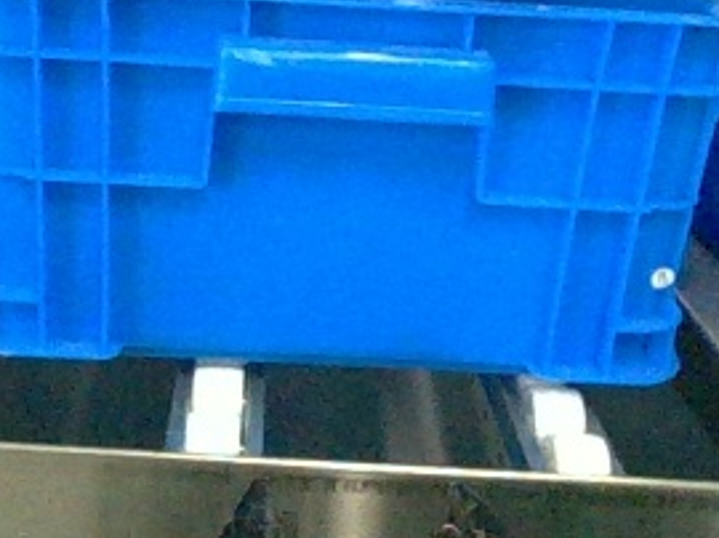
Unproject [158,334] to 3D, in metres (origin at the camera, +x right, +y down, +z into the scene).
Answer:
(-0.086, 0.027, 0.456)

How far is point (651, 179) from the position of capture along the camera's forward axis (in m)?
0.439

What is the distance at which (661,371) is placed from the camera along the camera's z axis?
0.477 metres

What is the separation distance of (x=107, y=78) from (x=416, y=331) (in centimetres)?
16.8

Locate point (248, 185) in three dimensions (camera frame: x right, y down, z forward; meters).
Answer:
(-0.044, -0.034, 0.428)

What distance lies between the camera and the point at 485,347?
470 mm

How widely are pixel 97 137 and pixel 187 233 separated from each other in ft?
0.177

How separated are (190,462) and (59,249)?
0.391 ft

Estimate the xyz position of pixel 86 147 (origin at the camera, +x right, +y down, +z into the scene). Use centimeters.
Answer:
(-10.6, -4.8, 41.3)

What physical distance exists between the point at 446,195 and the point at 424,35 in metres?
0.067

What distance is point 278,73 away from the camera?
391 mm

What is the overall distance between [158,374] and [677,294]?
0.233 metres

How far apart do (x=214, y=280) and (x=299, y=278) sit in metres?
0.035

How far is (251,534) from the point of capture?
9.0 cm

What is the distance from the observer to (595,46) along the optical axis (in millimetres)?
412

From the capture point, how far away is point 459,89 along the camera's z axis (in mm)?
400

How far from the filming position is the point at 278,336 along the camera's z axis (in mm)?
462

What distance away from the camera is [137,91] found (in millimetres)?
405
